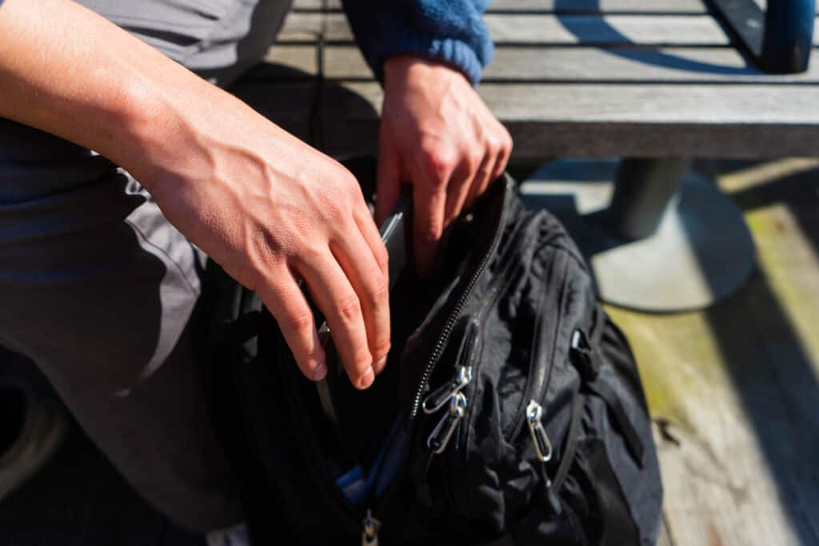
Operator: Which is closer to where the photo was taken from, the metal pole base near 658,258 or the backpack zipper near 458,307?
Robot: the backpack zipper
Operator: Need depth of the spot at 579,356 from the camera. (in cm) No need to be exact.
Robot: about 88 cm
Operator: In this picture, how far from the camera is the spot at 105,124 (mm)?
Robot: about 690 mm
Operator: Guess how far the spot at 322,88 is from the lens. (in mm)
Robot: about 1022 mm
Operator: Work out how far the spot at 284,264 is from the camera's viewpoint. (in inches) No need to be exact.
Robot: about 28 in
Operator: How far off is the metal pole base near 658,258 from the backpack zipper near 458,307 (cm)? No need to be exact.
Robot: about 64 cm
